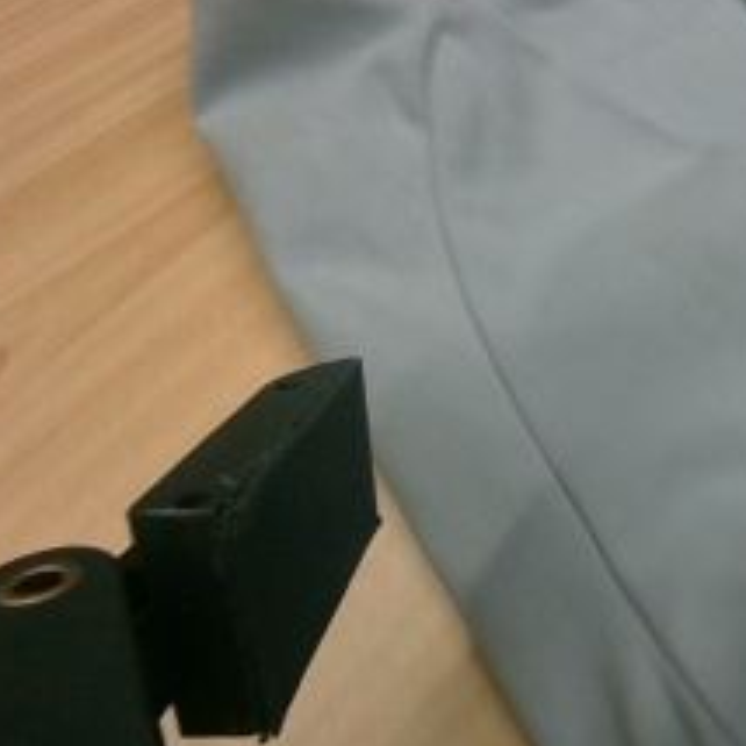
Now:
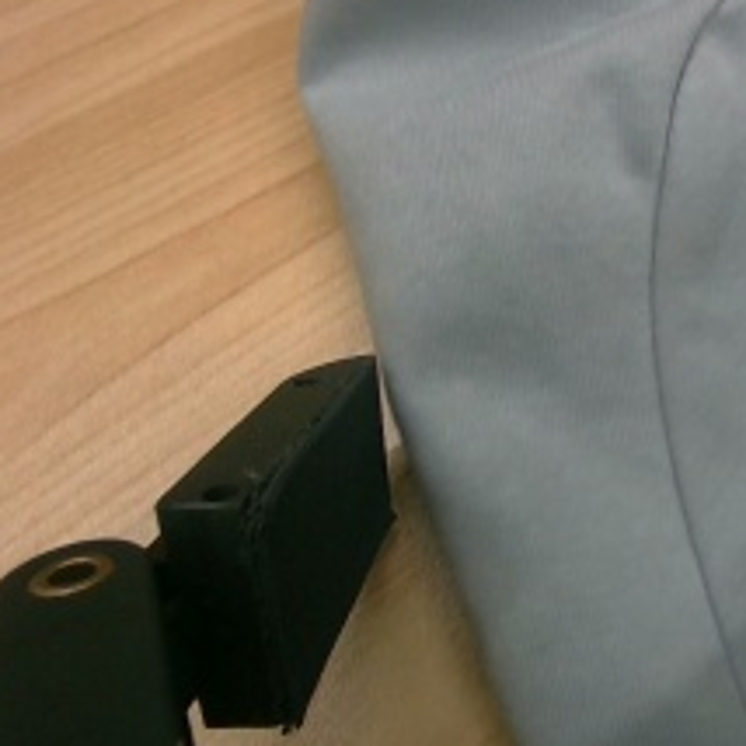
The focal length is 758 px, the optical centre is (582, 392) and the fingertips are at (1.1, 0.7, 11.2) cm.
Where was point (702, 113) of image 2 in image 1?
[447, 79]
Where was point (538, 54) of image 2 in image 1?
[339, 63]
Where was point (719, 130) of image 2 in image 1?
[462, 88]
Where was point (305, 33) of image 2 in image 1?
[191, 81]
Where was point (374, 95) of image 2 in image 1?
[246, 115]
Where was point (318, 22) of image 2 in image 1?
[199, 72]
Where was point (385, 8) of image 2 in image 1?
[242, 56]
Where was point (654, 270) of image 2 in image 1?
[433, 180]
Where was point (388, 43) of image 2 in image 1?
[247, 79]
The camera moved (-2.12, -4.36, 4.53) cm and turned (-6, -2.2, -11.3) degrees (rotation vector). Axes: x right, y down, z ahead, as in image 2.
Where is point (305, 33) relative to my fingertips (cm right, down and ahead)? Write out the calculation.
Match in image 1: (191, 81)
Lens distortion: small
Without the rotation = (191, 81) rotated by (6, 2.2, 11.3) degrees = (285, -81)
Disparity in y = -81 − 33 = -114 px
Pixels from centre = -81 − 392 = -473 px
Depth = (focal length × move down − pixels from centre × move ahead) ÷ disparity = (758 × (-4.36) − (-473) × 4.53) ÷ (-114) = (-3304.88 − (-2142.69)) ÷ (-114) = -1162.19 ÷ (-114) = 10.2 cm
Right of the camera = (x − centre x) × depth ÷ focal length = (305 − 582) × 10.2 ÷ 758 = -3.7 cm
Down from the camera = (y − centre y) × depth ÷ focal length = (33 − 392) × 10.2 ÷ 758 = -4.8 cm
From the fingertips = (right, down, depth) − fingertips = (-3.7, -4.8, 10.2) − (1.1, 0.7, 11.2) = (-4.8, -5.5, -1.0) cm
Is that point where the fingertips would close? no
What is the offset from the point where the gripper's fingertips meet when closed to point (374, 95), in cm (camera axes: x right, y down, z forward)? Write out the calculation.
Match in image 1: (246, 115)
Lens distortion: small
Without the rotation = (246, 115) rotated by (6, 2.2, 11.3) degrees = (335, -34)
Disparity in y = -34 − 95 = -129 px
Pixels from centre = -34 − 392 = -426 px
Depth = (focal length × move down − pixels from centre × move ahead) ÷ disparity = (758 × (-4.36) − (-426) × 4.53) ÷ (-129) = (-3304.88 − (-1929.78)) ÷ (-129) = -1375.1 ÷ (-129) = 10.7 cm
Right of the camera = (x − centre x) × depth ÷ focal length = (374 − 582) × 10.7 ÷ 758 = -2.9 cm
Down from the camera = (y − centre y) × depth ÷ focal length = (95 − 392) × 10.7 ÷ 758 = -4.2 cm
From the fingertips = (right, down, depth) − fingertips = (-2.9, -4.2, 10.7) − (1.1, 0.7, 11.2) = (-4.0, -4.9, -0.5) cm
Is that point where the fingertips would close? no
